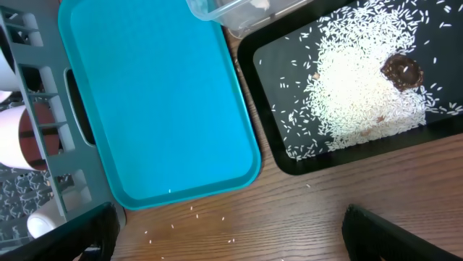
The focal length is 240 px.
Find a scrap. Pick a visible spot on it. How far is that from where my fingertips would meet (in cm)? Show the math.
Where the fingertips would meet: at (228, 216), depth: about 9.5 cm
Scrap: at (401, 70), depth: about 25.1 cm
Ahead = object depth - fingertip depth = 25.1 - 9.5 = 15.6 cm
Right of the fingertips: about 18.6 cm
Down from the fingertips: about -9.8 cm
Total distance = sqrt(ahead^2 + right^2 + down^2) = sqrt(15.6^2 + 18.6^2 + (-9.8)^2) = 26.2 cm
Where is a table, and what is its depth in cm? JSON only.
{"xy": [325, 210], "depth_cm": 32.4}
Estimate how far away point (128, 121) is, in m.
0.426
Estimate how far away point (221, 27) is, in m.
0.336
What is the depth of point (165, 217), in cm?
42.8
